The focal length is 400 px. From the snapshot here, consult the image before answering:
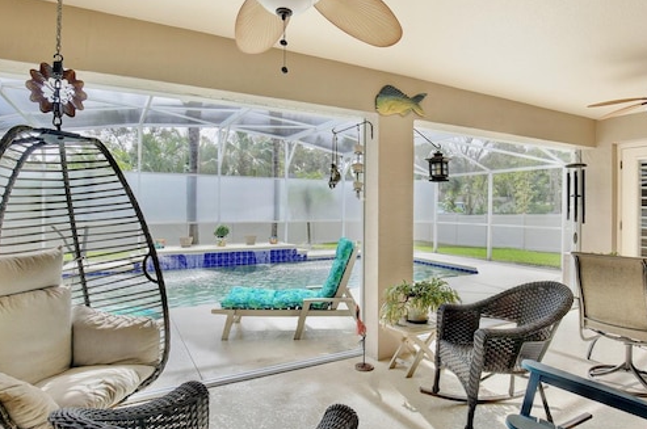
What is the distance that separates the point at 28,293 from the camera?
7.02 ft

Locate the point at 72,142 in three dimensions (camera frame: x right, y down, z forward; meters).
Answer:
(-1.24, -0.36, 2.08)

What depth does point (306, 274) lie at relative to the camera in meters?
7.53

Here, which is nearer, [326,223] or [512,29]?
[512,29]

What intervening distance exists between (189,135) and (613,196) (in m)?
7.02

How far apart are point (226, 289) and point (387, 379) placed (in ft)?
13.7

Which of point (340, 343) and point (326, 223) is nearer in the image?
point (340, 343)

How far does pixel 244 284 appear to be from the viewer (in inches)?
274

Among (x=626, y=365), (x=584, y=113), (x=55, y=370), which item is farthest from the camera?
(x=584, y=113)

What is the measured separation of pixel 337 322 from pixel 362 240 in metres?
1.39

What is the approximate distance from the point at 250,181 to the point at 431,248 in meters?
4.91

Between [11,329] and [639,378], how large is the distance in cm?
389

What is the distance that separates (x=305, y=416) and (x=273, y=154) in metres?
6.70

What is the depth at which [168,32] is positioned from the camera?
263 cm

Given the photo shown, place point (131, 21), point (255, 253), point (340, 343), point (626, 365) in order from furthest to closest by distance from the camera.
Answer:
point (255, 253), point (340, 343), point (626, 365), point (131, 21)

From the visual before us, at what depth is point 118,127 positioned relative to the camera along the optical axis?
714cm

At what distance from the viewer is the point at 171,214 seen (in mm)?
7649

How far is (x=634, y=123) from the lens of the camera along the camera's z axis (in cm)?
454

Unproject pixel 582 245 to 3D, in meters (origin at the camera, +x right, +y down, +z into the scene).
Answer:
(3.32, 0.40, 5.02)

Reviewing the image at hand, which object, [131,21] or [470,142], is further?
[470,142]

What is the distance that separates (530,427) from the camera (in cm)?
121

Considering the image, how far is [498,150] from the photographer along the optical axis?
789 centimetres

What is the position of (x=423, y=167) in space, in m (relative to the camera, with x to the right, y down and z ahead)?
(2.40, -1.14, 9.53)
